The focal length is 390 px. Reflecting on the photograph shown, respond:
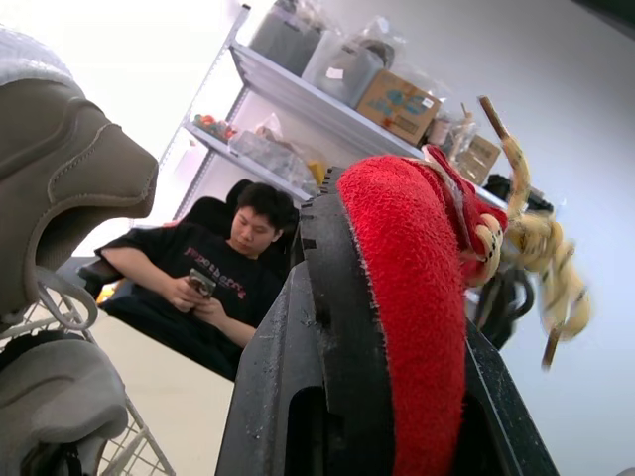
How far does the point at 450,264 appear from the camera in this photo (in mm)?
63

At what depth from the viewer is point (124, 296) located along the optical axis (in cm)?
103.3

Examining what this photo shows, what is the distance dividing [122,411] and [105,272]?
1.028 m

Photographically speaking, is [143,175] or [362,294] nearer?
[362,294]

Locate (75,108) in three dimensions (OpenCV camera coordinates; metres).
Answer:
(-0.113, -0.060, 0.180)

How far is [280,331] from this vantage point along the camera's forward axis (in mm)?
67

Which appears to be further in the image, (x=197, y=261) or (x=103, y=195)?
(x=197, y=261)

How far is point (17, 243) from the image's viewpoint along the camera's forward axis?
15.9 cm

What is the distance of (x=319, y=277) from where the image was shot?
0.061 m

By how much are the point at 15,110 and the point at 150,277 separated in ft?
3.183

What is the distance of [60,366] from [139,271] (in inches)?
38.19

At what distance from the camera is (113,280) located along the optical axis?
108.0cm

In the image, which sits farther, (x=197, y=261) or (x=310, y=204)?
(x=197, y=261)

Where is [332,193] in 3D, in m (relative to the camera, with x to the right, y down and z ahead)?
(0.003, -0.009, 0.077)

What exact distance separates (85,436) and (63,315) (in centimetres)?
5.8

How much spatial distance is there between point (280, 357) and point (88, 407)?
0.488 ft

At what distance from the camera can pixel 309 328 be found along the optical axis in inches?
2.53

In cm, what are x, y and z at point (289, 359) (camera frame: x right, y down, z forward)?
(-0.5, 1.9, 6.1)

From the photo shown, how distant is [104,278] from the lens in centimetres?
106.3

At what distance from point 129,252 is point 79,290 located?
3.279 ft

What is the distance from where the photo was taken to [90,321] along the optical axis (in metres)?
0.205

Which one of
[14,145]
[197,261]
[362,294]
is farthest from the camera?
[197,261]

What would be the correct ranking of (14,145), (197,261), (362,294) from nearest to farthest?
(362,294)
(14,145)
(197,261)
